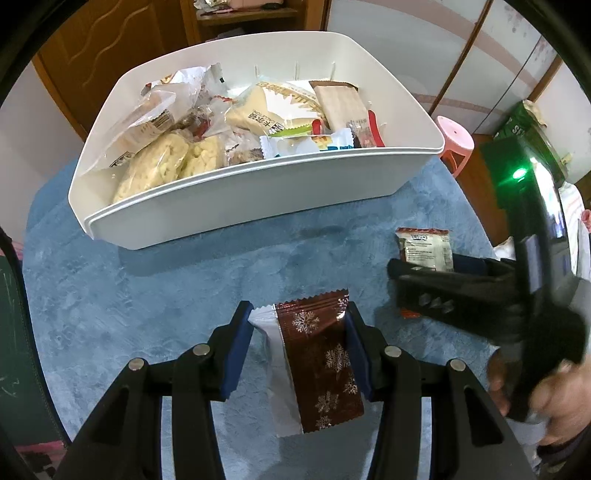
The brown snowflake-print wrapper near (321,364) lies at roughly 9.7 centimetres from the camera.
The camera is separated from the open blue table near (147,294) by 17.0 centimetres.
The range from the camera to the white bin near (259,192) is 14.7 centimetres.
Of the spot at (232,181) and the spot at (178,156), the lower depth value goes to the spot at (232,181).
